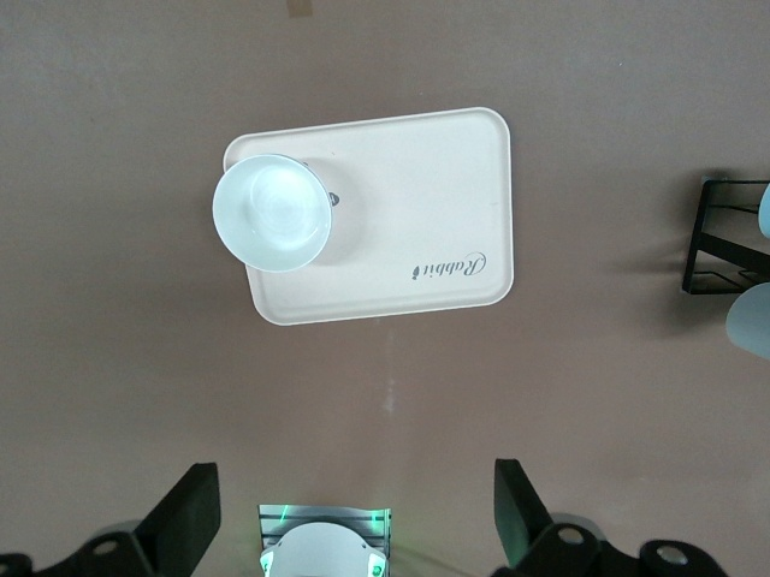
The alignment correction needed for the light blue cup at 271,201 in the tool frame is 11.8 cm to the left and 13.2 cm up.
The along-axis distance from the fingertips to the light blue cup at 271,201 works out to 35.4 cm.
